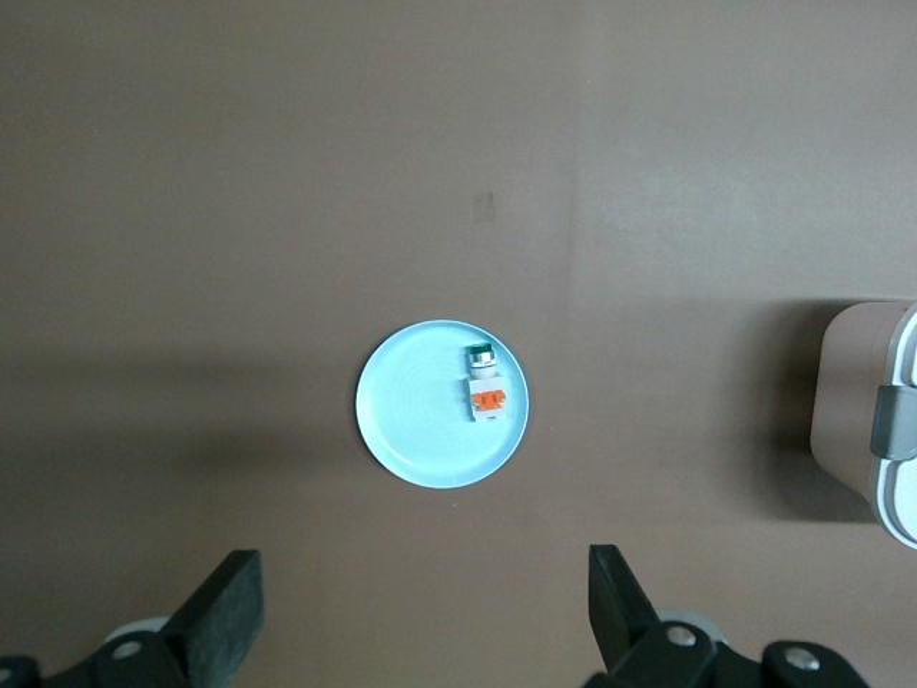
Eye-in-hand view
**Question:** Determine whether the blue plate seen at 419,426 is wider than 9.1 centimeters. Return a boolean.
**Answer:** true

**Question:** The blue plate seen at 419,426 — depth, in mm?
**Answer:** roughly 609 millimeters

